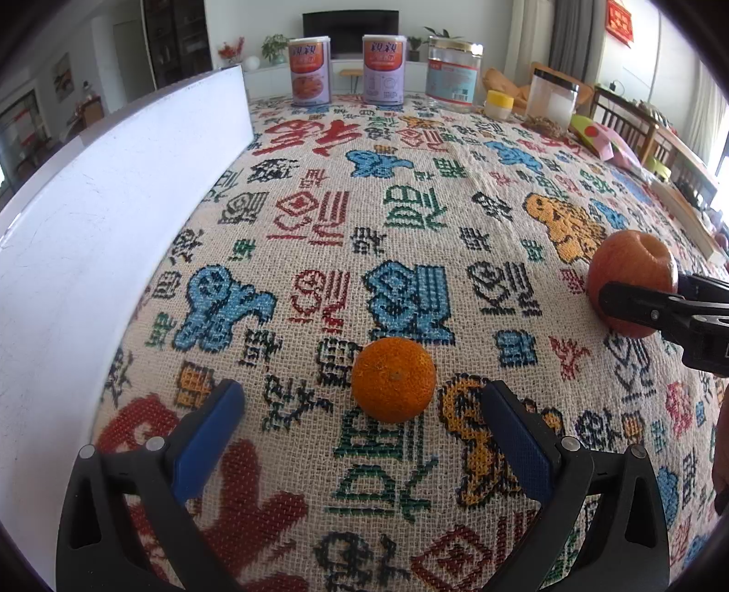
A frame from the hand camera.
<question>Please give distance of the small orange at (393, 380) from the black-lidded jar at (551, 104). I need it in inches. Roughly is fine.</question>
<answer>20in.</answer>
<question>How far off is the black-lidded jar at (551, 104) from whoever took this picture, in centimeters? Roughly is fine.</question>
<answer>31cm.</answer>
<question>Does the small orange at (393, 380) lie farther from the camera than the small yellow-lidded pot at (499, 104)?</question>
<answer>No.</answer>
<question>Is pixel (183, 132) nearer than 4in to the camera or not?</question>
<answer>No.</answer>
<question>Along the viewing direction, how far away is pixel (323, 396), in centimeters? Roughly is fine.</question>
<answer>11cm.</answer>
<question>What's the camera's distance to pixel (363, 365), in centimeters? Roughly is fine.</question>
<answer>10cm.</answer>
